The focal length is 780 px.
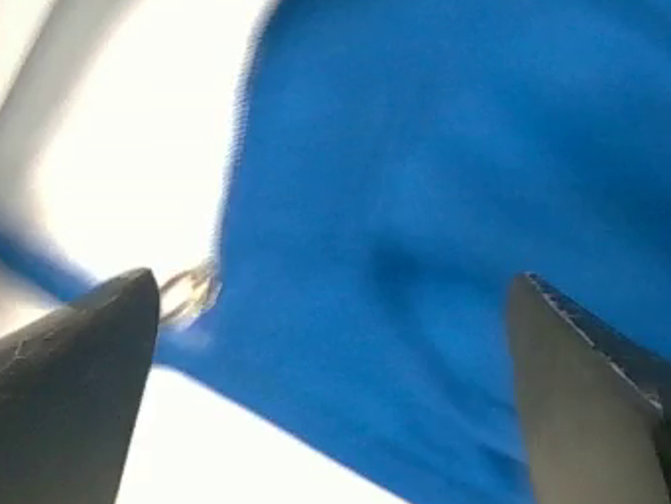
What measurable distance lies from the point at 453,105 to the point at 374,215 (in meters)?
0.047

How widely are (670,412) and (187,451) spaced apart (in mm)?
270

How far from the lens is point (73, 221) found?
34.2 cm

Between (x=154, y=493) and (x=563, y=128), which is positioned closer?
(x=563, y=128)

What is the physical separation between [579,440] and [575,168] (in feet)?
0.528

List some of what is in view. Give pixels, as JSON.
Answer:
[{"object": "small metal zipper ring", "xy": [185, 294]}]

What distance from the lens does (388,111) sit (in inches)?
10.31

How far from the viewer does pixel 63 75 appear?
342 millimetres

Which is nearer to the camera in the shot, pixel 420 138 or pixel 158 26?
pixel 420 138

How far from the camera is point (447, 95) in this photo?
258 millimetres

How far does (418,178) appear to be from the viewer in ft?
0.869

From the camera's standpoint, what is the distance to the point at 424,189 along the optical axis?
265 mm

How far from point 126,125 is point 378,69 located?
126 mm

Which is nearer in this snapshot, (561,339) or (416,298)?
(561,339)

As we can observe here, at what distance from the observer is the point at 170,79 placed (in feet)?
1.062

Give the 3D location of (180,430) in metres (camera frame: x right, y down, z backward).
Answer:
(-0.064, 0.073, -0.327)

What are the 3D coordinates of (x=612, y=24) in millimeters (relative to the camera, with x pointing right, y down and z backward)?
(87, -72, -236)

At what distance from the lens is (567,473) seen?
110mm
